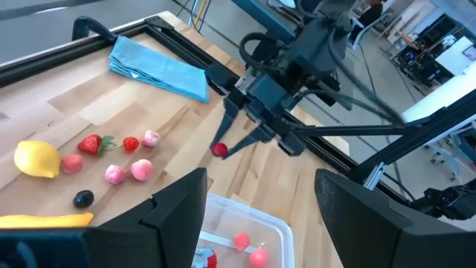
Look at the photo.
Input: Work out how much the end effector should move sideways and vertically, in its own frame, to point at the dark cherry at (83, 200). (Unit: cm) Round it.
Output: Left: 22 cm / down: 13 cm.
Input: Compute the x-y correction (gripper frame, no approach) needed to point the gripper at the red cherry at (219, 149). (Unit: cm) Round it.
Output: Left: 4 cm / down: 8 cm.
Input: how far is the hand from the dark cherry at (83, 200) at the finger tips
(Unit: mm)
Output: 308 mm.
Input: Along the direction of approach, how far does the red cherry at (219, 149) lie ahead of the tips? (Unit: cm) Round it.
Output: 23 cm.
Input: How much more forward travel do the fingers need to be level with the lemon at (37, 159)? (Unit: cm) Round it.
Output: 18 cm.
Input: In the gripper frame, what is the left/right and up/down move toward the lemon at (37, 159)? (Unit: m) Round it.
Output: Left: 0.27 m / down: 0.08 m.
